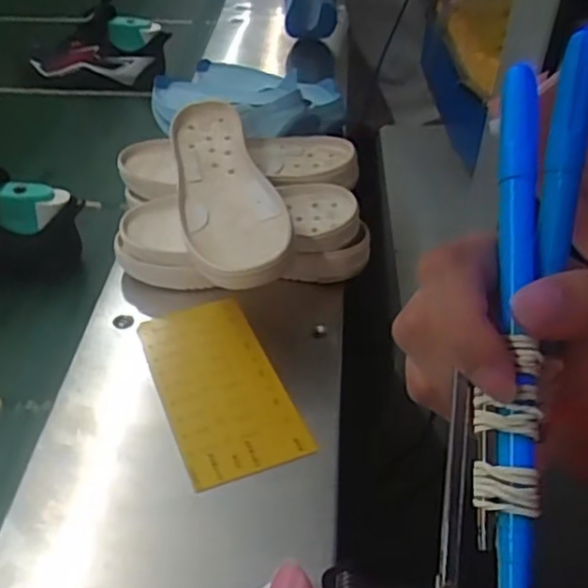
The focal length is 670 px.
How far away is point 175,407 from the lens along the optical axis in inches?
21.18

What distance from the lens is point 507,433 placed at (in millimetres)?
190

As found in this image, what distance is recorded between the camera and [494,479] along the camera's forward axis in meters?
0.188

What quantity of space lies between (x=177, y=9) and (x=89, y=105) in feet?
1.893

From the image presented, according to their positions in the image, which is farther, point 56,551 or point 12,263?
point 12,263

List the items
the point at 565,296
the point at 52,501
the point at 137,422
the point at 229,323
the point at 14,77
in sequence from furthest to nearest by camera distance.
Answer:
1. the point at 14,77
2. the point at 229,323
3. the point at 137,422
4. the point at 52,501
5. the point at 565,296

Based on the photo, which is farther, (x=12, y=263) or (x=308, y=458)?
(x=12, y=263)

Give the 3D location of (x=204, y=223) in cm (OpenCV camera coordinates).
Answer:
(-8.2, -6.5, 61.7)

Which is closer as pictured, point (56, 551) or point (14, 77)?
point (56, 551)

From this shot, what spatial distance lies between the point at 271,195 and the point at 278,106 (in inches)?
5.99

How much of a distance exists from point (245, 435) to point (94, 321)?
0.198m

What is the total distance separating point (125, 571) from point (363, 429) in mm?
328

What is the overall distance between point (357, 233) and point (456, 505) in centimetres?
46.1

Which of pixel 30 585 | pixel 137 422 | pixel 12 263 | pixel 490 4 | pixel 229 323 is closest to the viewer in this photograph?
pixel 30 585

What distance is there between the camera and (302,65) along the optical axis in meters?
1.126

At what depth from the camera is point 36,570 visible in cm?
43.5

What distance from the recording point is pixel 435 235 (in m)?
0.779

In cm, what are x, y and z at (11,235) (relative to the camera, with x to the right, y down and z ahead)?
(-28.5, -5.9, 66.8)

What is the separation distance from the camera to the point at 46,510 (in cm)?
47.0

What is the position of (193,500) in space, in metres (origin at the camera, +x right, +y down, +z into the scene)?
(-0.072, 0.148, 0.477)

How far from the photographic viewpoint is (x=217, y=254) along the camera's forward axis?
23.01 inches

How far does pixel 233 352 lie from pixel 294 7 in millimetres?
697

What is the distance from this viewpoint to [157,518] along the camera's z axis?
1.529ft
